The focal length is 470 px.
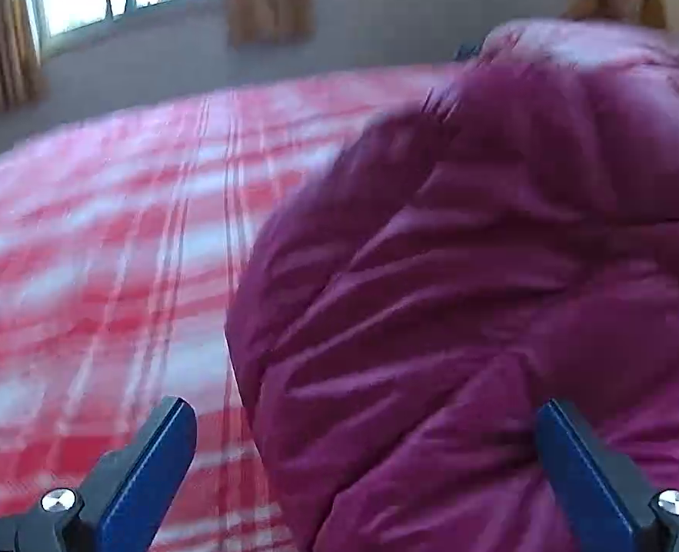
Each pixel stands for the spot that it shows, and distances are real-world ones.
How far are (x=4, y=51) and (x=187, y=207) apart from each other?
6.388 ft

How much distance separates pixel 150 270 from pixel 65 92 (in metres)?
2.00

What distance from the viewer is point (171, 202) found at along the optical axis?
0.54 metres

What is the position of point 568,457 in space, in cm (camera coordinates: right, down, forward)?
(4.9, 4.0, 9.0)

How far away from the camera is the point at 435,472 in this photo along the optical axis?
0.371 ft

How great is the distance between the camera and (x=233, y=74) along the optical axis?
195.7cm

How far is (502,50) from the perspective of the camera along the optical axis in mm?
1108

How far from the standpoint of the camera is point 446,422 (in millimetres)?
121

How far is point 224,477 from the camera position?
0.22 metres

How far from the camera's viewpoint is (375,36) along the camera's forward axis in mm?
1957

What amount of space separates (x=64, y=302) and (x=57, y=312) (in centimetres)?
1.5

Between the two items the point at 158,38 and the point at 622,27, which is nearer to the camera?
the point at 622,27

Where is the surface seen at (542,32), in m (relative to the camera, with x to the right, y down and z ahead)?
(0.477, -0.581, 0.950)

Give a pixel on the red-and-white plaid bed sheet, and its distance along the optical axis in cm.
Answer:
[12, 281], 42.8 cm

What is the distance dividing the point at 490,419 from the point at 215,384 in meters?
0.20

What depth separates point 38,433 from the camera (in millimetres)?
245

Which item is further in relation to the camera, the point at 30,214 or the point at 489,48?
the point at 489,48

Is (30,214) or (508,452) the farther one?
(30,214)
